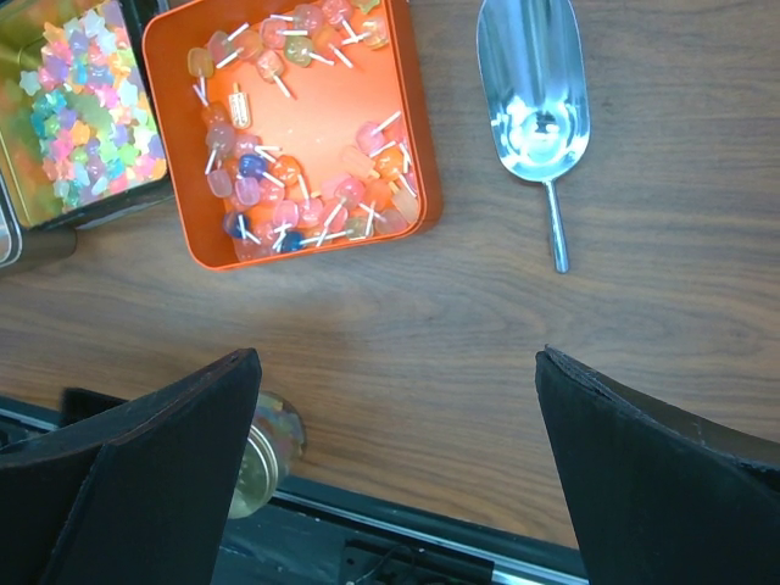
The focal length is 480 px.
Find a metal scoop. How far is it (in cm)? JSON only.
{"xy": [533, 92], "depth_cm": 28.9}
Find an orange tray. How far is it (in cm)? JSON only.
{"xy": [408, 110], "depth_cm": 29.9}
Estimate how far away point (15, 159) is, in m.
0.414
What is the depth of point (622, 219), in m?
0.325
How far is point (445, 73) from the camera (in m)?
0.339
